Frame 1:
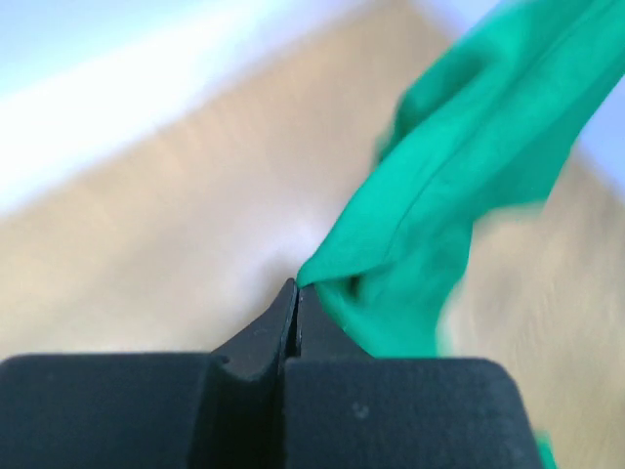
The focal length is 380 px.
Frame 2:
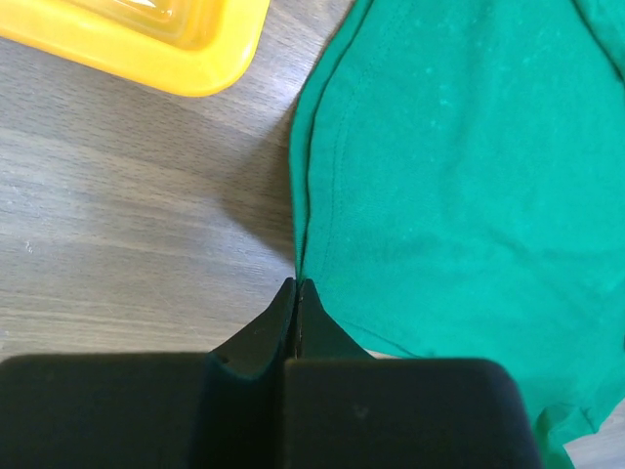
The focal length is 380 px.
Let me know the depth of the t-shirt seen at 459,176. 9.1 inches
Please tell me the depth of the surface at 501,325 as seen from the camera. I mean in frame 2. 12.4 inches
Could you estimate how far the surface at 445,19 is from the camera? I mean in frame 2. 7.5 inches
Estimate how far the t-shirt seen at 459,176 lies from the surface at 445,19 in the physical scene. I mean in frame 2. 3.4 inches
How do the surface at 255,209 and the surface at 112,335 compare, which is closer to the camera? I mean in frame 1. the surface at 112,335
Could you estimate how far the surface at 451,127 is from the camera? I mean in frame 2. 8.6 inches
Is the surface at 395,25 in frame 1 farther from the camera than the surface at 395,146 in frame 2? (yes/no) yes
